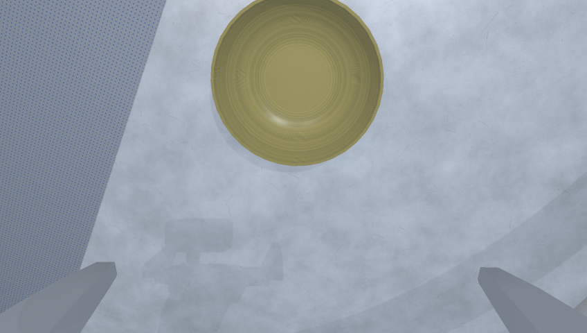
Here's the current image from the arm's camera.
> What depth would a depth sensor at the camera report for the bowl seen at (x=297, y=80)? Round it. Answer in a sentence.
Seen from the camera, the bowl seen at (x=297, y=80) lies at a depth of 0.41 metres.
> Say how far the bowl seen at (x=297, y=80) is from pixel (x=210, y=120). Round it. Answer in a sentence.
From the bowl seen at (x=297, y=80) to pixel (x=210, y=120) it is 0.12 metres.
> I'm wondering how far pixel (x=80, y=40) is from pixel (x=73, y=159). Round it. Answer in a sentence.
The Euclidean distance from pixel (x=73, y=159) to pixel (x=80, y=40) measures 0.45 metres.
> Pixel (x=446, y=252) closer than 0.7 metres to the lens? True or false?
true
> Say the depth of pixel (x=80, y=40). Round it. Answer in a sentence.
The camera's distance to pixel (x=80, y=40) comes out to 1.19 metres.
> How much is the distance from pixel (x=446, y=252) to pixel (x=581, y=136)? Round it. Answer in a sentence.
The distance of pixel (x=446, y=252) from pixel (x=581, y=136) is about 0.21 metres.
> How far off is pixel (x=327, y=267) from whoever took this picture? Round it. Answer in a sentence.
The camera sees pixel (x=327, y=267) at a depth of 0.51 metres.
